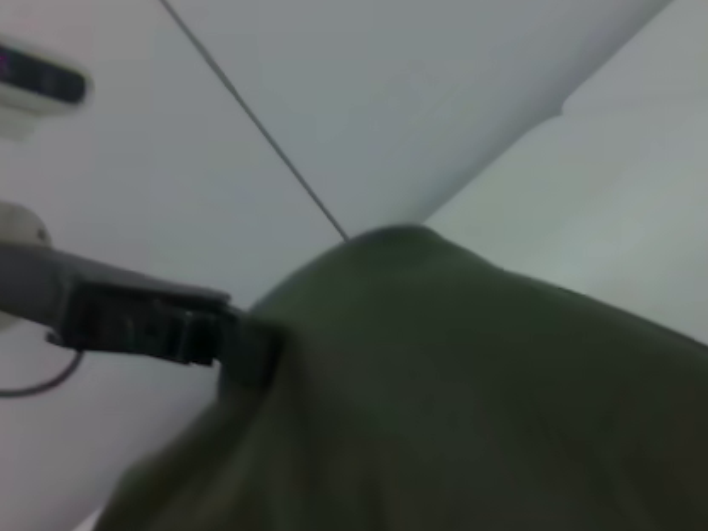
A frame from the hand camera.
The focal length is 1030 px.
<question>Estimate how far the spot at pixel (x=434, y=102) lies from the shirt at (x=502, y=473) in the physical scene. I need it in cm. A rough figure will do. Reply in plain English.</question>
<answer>I get 54 cm.</answer>
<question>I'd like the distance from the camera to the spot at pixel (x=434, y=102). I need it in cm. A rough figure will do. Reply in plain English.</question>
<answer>Estimated at 90 cm.</answer>
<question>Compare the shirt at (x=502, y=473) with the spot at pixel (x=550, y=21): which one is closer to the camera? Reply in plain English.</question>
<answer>It looks like the shirt at (x=502, y=473) is nearer.</answer>
